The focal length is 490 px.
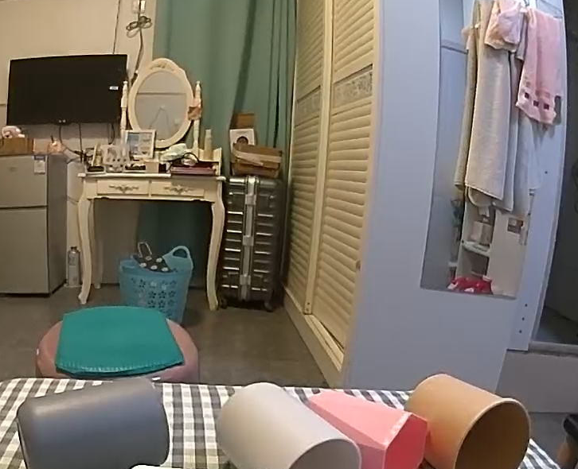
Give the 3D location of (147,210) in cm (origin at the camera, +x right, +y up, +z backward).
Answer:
(-78.3, 15.2, -269.2)

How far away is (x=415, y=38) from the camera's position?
1.407 m

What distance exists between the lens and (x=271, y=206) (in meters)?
2.554

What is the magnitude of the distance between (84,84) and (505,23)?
2.274 metres

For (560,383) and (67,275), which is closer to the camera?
(560,383)

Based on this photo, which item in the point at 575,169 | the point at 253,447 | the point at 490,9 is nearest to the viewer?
the point at 253,447

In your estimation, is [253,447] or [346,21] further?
[346,21]

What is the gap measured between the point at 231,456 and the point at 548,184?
161.2 centimetres

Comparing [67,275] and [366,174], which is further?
[67,275]

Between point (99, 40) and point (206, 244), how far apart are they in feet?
4.713

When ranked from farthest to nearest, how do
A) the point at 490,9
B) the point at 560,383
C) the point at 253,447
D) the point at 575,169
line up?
1. the point at 575,169
2. the point at 560,383
3. the point at 490,9
4. the point at 253,447

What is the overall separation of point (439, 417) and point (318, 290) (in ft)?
5.872

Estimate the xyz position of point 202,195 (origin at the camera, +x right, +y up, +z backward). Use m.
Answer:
(-0.429, 0.205, -2.471)

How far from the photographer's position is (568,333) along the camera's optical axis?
6.336 feet

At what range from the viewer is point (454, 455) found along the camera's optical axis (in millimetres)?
318

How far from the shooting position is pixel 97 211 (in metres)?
2.635

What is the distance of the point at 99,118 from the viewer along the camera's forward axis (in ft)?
8.898

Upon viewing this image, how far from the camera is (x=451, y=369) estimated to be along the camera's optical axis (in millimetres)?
1583

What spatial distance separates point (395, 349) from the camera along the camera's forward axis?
1534mm

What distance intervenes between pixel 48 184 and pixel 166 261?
84.1cm

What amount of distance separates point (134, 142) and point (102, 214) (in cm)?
45.3

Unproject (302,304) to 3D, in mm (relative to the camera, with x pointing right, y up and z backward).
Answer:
(67, -331, -2338)

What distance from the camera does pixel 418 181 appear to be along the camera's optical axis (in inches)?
57.69
